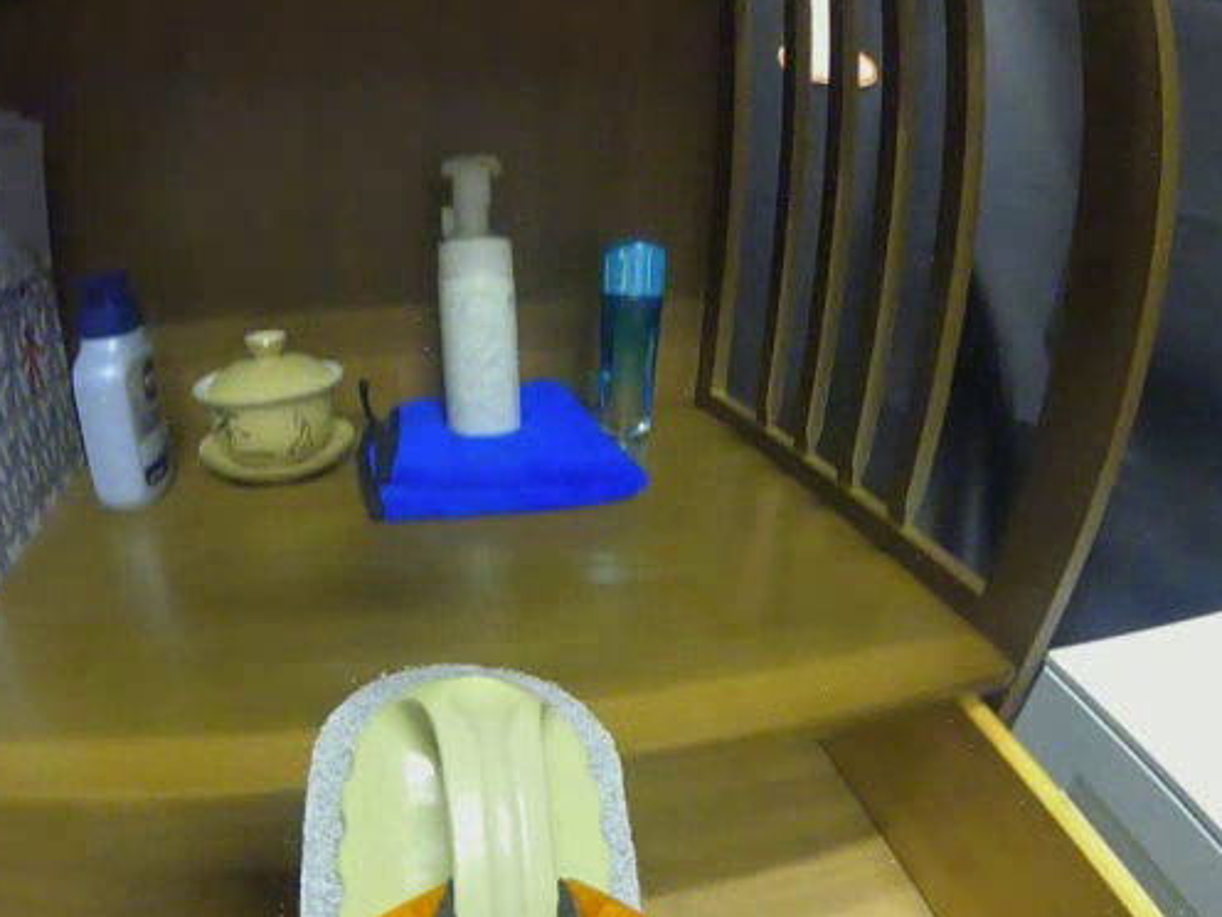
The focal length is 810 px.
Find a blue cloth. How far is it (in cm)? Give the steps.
Position in the image: (550, 467)
Edge pixels: (390, 458), (611, 439)
Apparent size = √((611 − 390)² + (458 − 439)²) = 222 px
Physical size ≈ 11.6 cm
Distance from the camera = focal length × physical size / apparent size = 810 × 11.6 / 222 = 42.3 cm
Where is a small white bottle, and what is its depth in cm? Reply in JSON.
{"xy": [114, 343], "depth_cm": 34.3}
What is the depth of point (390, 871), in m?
0.15
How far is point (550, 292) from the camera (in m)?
0.50
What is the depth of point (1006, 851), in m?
0.25
